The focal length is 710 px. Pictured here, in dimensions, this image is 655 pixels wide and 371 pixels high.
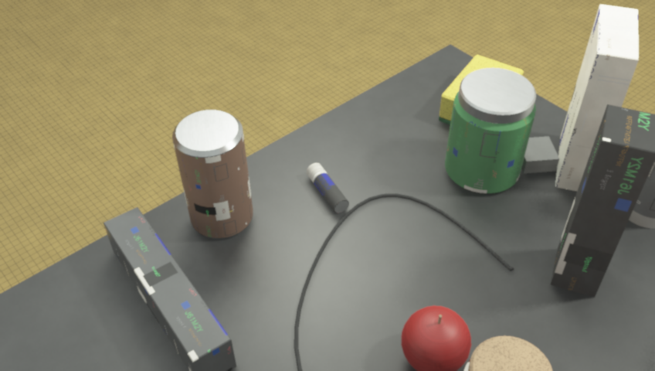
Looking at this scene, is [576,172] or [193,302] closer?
[193,302]

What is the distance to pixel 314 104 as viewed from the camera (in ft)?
6.10

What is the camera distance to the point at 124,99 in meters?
1.88

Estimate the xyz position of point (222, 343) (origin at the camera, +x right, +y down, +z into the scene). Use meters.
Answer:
(-0.088, 0.131, 0.588)

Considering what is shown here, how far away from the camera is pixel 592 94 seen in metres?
0.68

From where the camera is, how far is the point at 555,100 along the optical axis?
1.86 meters

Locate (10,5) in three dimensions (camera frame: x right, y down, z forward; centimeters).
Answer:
(-99.7, -56.5, 222.1)

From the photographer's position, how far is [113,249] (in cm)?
70.8

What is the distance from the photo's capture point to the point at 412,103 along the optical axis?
87.9cm

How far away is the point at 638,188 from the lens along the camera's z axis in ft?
1.86

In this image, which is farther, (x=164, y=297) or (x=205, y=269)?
(x=205, y=269)

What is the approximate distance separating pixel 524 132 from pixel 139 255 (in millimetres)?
395

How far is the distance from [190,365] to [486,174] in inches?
14.03

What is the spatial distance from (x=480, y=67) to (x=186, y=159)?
15.72 inches

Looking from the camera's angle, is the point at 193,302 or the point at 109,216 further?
the point at 109,216

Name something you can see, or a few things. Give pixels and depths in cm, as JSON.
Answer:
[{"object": "jar", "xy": [490, 130], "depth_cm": 69.9}, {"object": "battery", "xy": [327, 188], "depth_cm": 75.2}, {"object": "block", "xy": [540, 156], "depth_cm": 78.1}, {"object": "can", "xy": [214, 172], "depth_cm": 65.6}]

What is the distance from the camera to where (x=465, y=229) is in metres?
0.73

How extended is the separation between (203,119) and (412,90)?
324 mm
